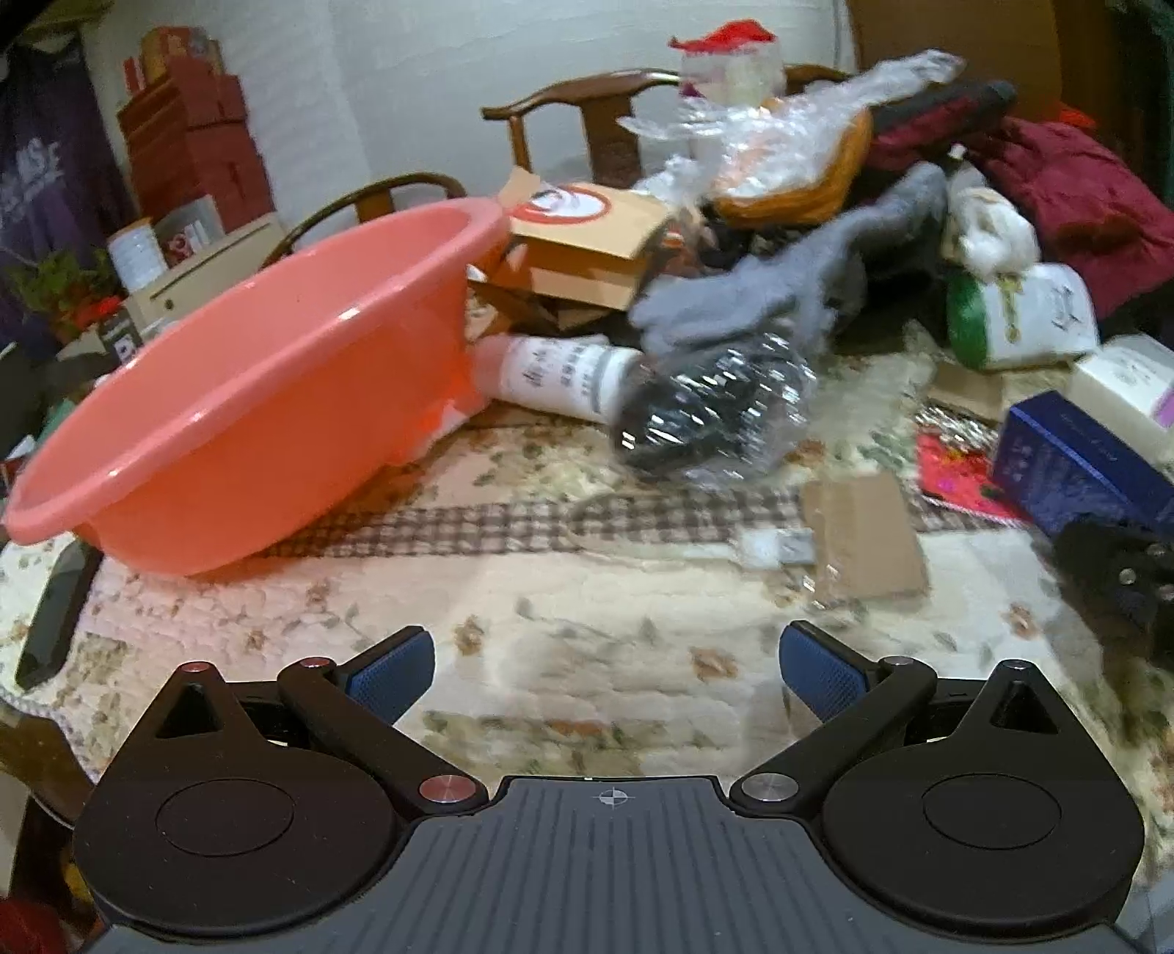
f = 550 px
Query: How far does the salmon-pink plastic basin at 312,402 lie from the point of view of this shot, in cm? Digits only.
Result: 18.9
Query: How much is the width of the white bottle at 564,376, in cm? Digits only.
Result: 3.7
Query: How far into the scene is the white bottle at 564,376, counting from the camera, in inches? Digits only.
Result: 10.1
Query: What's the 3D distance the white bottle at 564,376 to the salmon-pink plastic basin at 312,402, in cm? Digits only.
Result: 11.8
